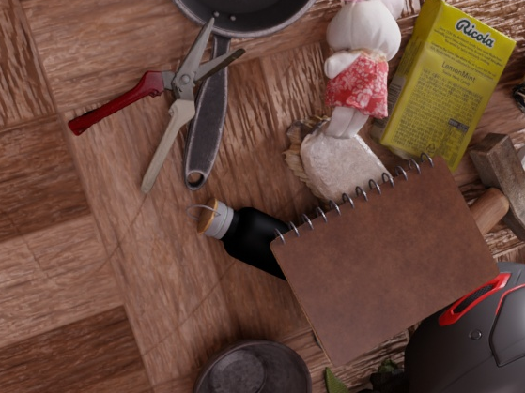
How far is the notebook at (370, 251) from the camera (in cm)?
97.1
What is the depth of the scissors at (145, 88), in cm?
88.9
